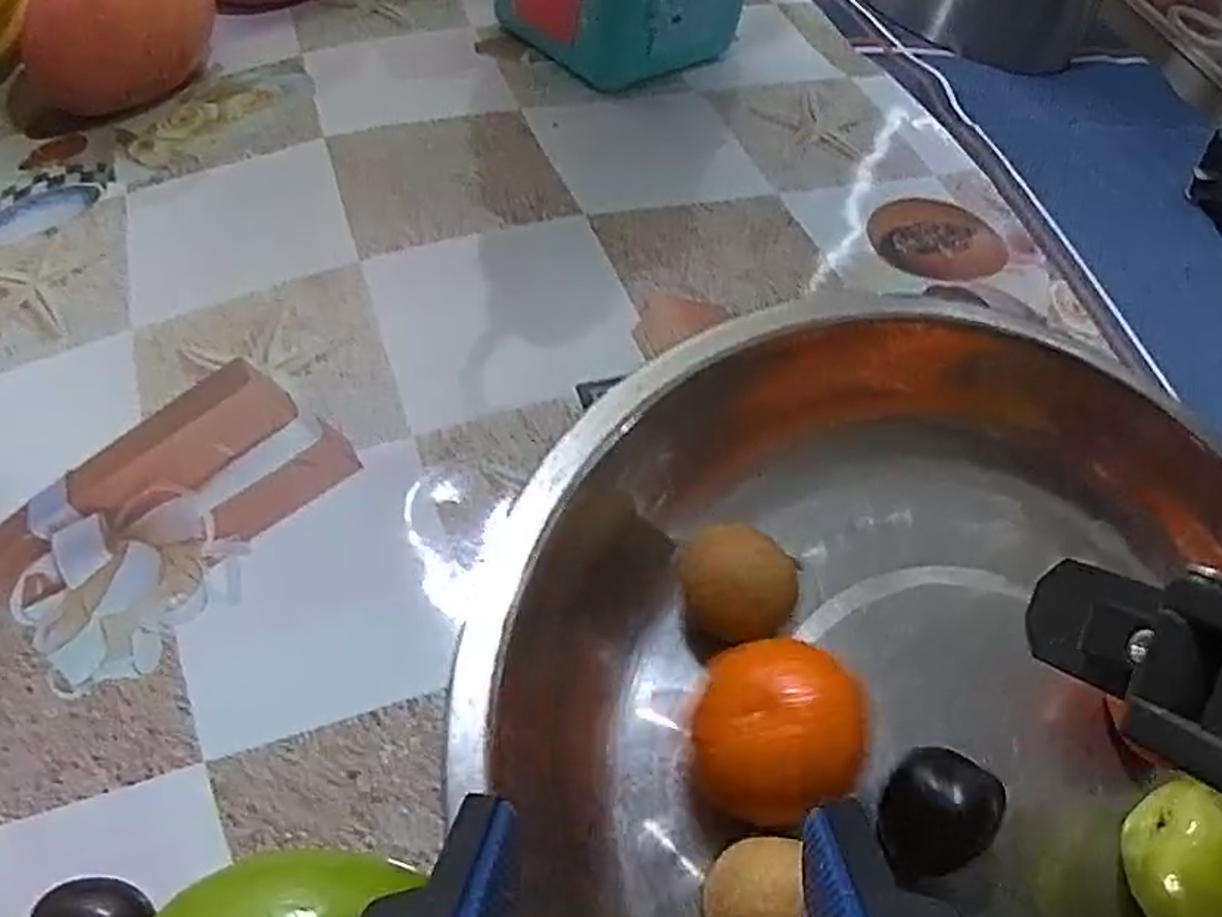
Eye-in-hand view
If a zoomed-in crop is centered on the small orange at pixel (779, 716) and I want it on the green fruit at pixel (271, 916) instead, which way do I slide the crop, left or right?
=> Left
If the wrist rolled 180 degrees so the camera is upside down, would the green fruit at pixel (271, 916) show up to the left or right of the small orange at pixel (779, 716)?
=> Right
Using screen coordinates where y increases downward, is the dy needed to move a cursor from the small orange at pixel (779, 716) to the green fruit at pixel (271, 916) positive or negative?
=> Positive
